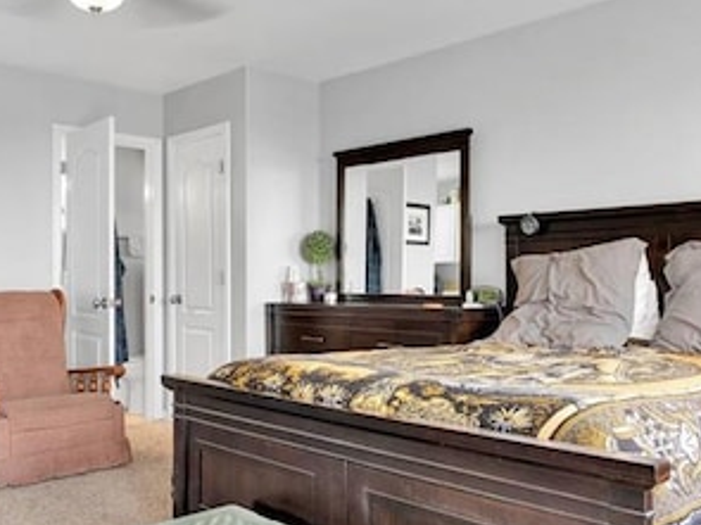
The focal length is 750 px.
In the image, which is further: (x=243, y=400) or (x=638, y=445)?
(x=243, y=400)

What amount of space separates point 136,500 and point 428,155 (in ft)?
8.59

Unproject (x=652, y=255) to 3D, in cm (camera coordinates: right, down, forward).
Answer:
(140, -4, 371)

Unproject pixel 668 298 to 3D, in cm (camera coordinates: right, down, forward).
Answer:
(137, 15, 345)

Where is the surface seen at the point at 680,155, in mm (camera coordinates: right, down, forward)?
(1532, -504, 3714)

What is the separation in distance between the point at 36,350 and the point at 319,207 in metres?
2.15

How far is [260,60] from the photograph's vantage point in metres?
4.83

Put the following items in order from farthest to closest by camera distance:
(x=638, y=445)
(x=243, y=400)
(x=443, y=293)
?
1. (x=443, y=293)
2. (x=243, y=400)
3. (x=638, y=445)

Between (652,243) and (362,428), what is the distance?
2.20m

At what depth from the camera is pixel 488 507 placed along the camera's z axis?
1.82m

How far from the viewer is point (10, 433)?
145 inches

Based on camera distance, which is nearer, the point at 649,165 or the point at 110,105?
the point at 649,165

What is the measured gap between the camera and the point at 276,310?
4960 mm

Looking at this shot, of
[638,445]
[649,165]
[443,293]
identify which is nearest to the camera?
[638,445]

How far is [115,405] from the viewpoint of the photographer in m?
4.13

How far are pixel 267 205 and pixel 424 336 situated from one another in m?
1.53

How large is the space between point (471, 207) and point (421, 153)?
488 millimetres

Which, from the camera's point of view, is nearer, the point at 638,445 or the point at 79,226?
the point at 638,445

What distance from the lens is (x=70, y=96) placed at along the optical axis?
16.6ft

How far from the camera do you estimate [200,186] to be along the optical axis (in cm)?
532

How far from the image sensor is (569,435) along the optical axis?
1.74 metres

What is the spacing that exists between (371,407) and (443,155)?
2.76 meters

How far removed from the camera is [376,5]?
154 inches
